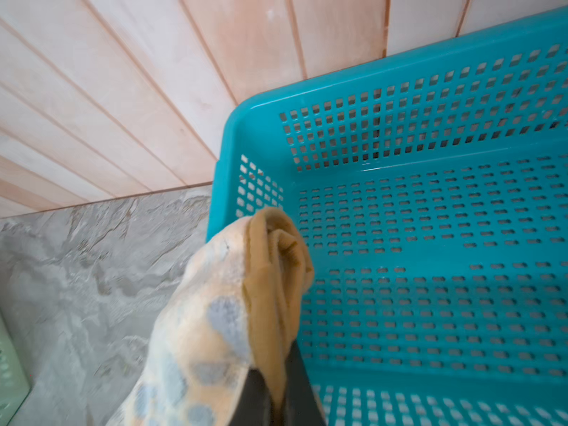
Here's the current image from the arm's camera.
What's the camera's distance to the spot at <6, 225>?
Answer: 18.4 inches from the camera.
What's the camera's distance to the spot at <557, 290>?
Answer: 7.6 inches from the camera.
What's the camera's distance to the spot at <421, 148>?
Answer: 9.6 inches from the camera.
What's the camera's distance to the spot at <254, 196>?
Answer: 9.2 inches from the camera.
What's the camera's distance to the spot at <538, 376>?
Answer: 7.1 inches from the camera.
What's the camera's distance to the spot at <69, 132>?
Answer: 10.6 inches from the camera.
